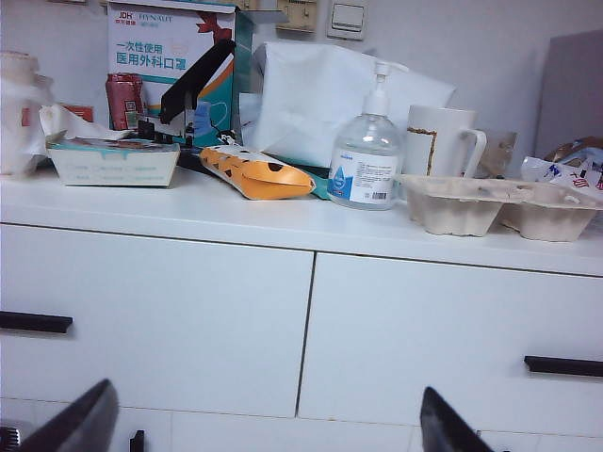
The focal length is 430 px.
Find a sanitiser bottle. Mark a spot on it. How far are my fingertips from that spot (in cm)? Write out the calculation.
Where the fingertips would meet: pixel (266, 391), depth ≈ 9.6 cm
Sanitiser bottle: pixel (366, 159), depth ≈ 48.3 cm
Forward = object depth − fingertip depth = 48.3 − 9.6 = 38.7 cm
Right of the fingertips ≈ 7.6 cm
Down from the fingertips ≈ -11.1 cm
Straight-line distance = √(forward² + right² + down²) = √(38.7² + 7.6² + (-11.1)²) = 41.0 cm
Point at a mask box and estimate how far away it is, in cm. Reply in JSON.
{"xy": [165, 47], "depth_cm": 78.9}
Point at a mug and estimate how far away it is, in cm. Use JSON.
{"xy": [441, 142], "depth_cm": 53.2}
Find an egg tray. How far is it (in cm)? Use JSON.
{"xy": [495, 202], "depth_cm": 42.3}
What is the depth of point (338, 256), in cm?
41.1
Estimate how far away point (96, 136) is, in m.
0.693
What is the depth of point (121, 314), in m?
0.420
